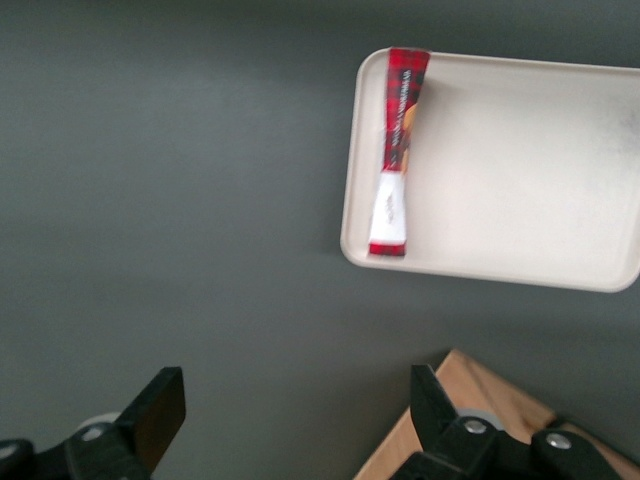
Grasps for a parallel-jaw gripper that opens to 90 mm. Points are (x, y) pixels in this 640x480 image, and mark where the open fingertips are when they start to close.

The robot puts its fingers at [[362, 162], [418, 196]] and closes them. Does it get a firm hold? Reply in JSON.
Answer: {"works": true}

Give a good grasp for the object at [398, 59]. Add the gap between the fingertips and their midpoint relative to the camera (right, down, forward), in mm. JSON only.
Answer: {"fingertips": [[370, 156], [415, 160]], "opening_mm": 48, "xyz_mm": [76, -94, 417]}

